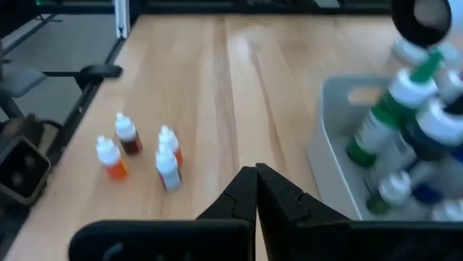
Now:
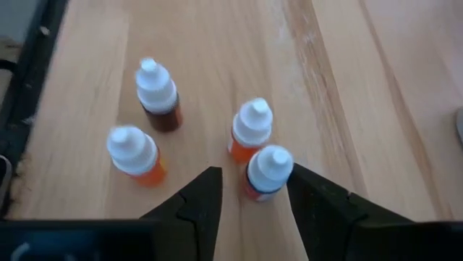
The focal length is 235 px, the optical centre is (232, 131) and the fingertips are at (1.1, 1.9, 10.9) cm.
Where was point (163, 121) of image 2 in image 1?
[129, 147]
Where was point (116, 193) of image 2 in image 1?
[99, 182]
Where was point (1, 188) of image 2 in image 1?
[42, 177]
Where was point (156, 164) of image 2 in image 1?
[119, 161]
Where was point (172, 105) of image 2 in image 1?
[133, 137]
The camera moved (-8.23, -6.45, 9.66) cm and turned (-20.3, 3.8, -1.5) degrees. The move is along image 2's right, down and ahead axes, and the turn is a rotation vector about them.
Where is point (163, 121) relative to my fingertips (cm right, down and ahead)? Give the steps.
In image 1: (129, 147)
Lens distortion: small
With the camera's turn undone = (129, 147) rotated by (20.3, -3.8, 1.5) degrees = (105, 58)
Parallax in y = 58 - 121 = -63 px
Pixels from centre = 58 - 131 = -73 px
Depth = (focal length * move down - pixels from centre * move ahead) / parallax = (235 * (-6.45) - (-73) * 9.66) / (-63) = (-1515.75 - (-705.18)) / (-63) = -810.57 / (-63) = 12.9 cm
Right of the camera = (x - centre x) * depth / focal length = (163 - 232) * 12.9 / 235 = -3.8 cm
Down from the camera = (y - centre y) * depth / focal length = (121 - 131) * 12.9 / 235 = -0.5 cm
From the fingertips = (right, down, depth) - fingertips = (-3.8, -0.5, 12.9) - (1.1, 1.9, 10.9) = (-4.9, -2.4, 2.0) cm
Between the fingers? no
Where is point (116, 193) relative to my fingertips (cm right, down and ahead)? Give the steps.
In image 1: (99, 182)
Lens distortion: small
With the camera's turn undone = (99, 182) rotated by (20.3, -3.8, 1.5) degrees = (79, 94)
Parallax in y = 94 - 193 = -99 px
Pixels from centre = 94 - 131 = -37 px
Depth = (focal length * move down - pixels from centre * move ahead) / parallax = (235 * (-6.45) - (-37) * 9.66) / (-99) = (-1515.75 - (-357.42)) / (-99) = -1158.33 / (-99) = 11.7 cm
Right of the camera = (x - centre x) * depth / focal length = (116 - 232) * 11.7 / 235 = -5.8 cm
Down from the camera = (y - centre y) * depth / focal length = (193 - 131) * 11.7 / 235 = 3.1 cm
From the fingertips = (right, down, depth) - fingertips = (-5.8, 3.1, 11.7) - (1.1, 1.9, 10.9) = (-6.9, 1.2, 0.8) cm
Between the fingers? no
